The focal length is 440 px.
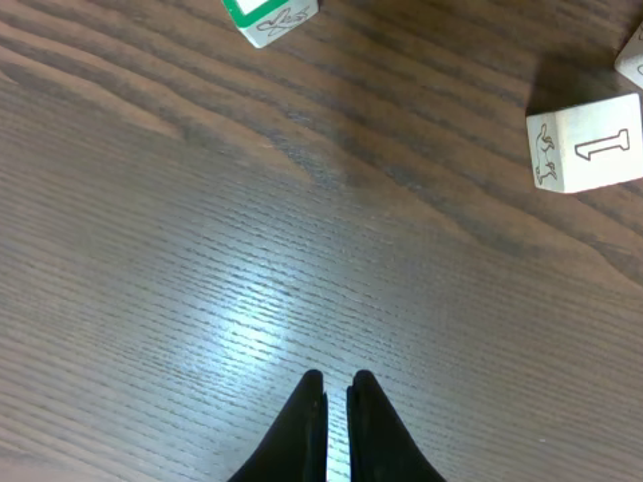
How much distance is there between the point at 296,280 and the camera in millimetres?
200

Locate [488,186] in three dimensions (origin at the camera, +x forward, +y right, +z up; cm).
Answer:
(18.6, 7.2, 2.3)

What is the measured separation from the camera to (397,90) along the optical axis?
0.590 ft

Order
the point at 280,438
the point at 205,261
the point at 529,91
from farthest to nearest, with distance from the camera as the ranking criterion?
the point at 205,261 → the point at 529,91 → the point at 280,438

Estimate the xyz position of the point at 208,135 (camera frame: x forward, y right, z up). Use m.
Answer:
(0.189, -0.049, 0.045)

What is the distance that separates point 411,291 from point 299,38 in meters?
0.119

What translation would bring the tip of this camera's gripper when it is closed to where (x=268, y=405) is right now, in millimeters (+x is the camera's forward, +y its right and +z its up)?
(120, -28, -47)

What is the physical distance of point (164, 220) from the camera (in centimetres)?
19.8

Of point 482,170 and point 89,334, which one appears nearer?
point 482,170

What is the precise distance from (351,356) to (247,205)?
0.282 ft

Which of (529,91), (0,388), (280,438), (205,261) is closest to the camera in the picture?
(280,438)

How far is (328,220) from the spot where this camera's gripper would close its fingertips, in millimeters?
107

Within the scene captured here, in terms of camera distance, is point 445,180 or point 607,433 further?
point 607,433

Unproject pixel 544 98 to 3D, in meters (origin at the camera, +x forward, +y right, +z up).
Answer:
(0.177, 0.093, 0.059)

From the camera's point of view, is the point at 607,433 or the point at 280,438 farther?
the point at 607,433

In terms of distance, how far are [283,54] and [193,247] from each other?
9.3cm

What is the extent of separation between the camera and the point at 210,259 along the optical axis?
0.658 ft

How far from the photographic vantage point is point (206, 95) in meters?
0.185

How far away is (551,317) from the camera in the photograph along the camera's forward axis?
19.7 centimetres

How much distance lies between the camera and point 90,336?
213 mm

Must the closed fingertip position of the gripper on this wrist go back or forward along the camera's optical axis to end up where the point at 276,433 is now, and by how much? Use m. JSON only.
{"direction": "back", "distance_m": 0.029}

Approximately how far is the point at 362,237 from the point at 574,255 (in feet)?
0.311

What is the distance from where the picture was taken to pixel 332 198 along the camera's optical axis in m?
0.191

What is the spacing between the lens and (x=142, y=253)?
0.663 ft

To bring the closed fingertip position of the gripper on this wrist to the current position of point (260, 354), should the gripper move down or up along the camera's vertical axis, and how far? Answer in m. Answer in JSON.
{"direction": "down", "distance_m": 0.020}

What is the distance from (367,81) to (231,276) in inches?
4.13

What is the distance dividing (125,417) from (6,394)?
61 mm
